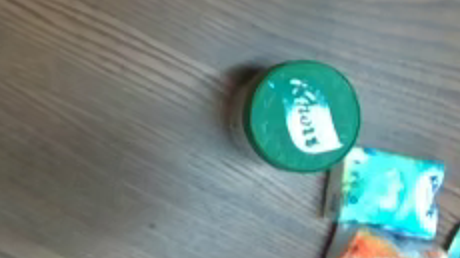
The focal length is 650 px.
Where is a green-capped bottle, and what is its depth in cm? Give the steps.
Position in the image: (297, 111)
Opposite edges: (296, 61), (296, 171)
Size in pixels = 171 − 61 = 110 px
Real size ≈ 6.3 cm
Distance from the camera = focal length × real size / size in pixels = 650 × 6.3 / 110 = 37.2 cm
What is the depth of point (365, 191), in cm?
42.8
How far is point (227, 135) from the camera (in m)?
0.454
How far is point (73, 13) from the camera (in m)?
0.448
